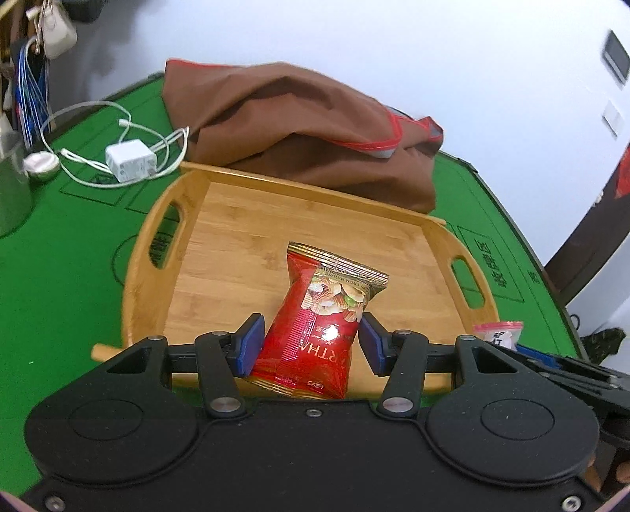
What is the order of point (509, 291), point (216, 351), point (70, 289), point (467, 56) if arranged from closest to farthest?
point (216, 351) < point (70, 289) < point (509, 291) < point (467, 56)

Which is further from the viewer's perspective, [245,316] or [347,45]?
[347,45]

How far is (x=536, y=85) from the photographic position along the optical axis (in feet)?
2.047

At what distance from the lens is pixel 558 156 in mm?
776

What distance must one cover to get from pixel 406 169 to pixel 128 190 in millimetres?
360

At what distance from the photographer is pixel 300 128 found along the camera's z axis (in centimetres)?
30.7

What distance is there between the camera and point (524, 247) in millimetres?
542

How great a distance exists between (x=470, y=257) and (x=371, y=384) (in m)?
0.227

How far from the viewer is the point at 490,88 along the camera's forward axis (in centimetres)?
66.7

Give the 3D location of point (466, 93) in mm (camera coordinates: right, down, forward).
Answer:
(448, -453, 692)

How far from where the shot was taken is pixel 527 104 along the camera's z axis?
0.677m

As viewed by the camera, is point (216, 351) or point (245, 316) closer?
point (216, 351)

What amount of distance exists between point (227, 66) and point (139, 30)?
35.5cm

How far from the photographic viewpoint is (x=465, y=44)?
0.589 metres

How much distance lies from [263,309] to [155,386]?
17.9cm

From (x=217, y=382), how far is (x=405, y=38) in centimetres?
84.1

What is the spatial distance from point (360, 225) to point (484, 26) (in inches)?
29.36

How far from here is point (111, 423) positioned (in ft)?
0.143

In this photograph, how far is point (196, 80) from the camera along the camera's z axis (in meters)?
0.460

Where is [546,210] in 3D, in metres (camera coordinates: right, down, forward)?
(0.975, -0.160, 0.938)

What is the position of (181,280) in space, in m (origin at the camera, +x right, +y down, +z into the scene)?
(-0.113, 0.027, 0.232)

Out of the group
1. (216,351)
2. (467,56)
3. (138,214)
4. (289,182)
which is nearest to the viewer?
(216,351)

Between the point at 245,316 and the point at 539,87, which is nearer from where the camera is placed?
the point at 245,316
